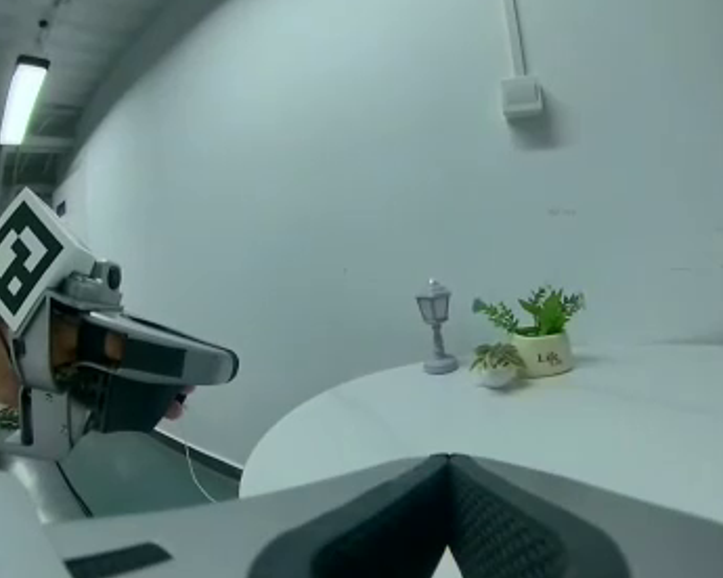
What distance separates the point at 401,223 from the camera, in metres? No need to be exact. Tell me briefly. In camera coordinates, the point at 401,223 has a depth of 0.82 m.
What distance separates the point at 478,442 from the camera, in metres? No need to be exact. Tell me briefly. In camera coordinates, the point at 478,442 has a depth of 0.37 m.
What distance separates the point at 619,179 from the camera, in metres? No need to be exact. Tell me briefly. In camera coordinates, the point at 619,179 has a depth of 0.53 m.
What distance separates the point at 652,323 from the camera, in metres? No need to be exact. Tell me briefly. In camera coordinates, the point at 652,323 has a depth of 0.52 m.
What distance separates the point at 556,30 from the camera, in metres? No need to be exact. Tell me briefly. In camera coordinates, the point at 556,30 has a depth of 0.55 m.
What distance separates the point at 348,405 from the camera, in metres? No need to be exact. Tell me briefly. In camera coordinates, the point at 348,405 has a depth of 0.57 m.
